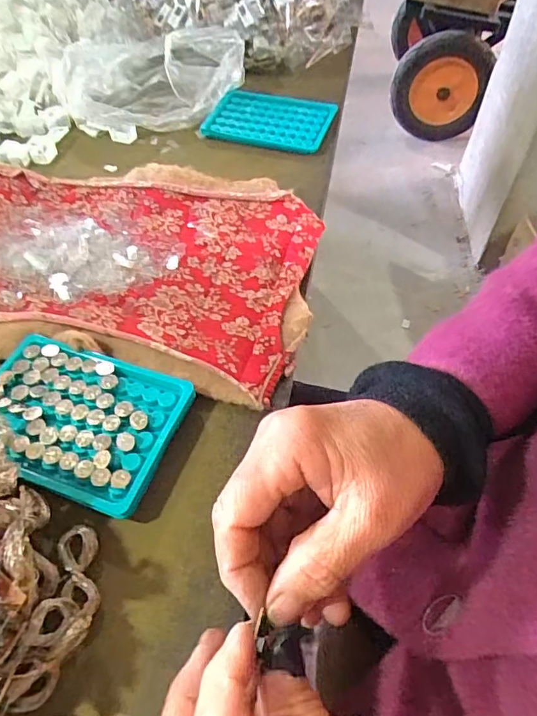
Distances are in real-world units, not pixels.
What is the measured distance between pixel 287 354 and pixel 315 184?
0.204m

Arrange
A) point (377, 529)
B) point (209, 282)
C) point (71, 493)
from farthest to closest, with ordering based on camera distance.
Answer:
point (209, 282)
point (71, 493)
point (377, 529)

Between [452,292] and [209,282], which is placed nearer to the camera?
[209,282]

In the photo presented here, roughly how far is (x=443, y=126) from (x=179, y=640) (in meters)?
1.807

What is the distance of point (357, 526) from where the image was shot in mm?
209

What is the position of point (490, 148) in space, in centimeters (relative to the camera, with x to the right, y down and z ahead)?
(57.0, -53.7, 130.5)

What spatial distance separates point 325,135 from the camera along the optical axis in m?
0.534

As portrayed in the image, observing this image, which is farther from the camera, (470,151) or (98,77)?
(470,151)

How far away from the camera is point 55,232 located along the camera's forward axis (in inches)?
17.34

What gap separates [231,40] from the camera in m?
0.568

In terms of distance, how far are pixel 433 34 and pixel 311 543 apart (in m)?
1.807

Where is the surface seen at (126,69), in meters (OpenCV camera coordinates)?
(-0.164, -0.332, 0.587)

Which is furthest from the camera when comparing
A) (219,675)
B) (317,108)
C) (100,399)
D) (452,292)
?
(452,292)

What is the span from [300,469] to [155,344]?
0.181m

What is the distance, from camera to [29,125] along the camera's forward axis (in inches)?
22.19

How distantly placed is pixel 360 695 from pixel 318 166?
448mm

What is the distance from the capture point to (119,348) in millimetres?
364

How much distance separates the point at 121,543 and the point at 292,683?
134mm

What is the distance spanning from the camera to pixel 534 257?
318 mm

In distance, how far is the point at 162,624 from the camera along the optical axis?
0.267m

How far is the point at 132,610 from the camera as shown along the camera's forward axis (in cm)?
27.0

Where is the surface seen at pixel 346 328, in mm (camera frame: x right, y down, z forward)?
(196, -74, 1276)

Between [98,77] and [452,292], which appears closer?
[98,77]
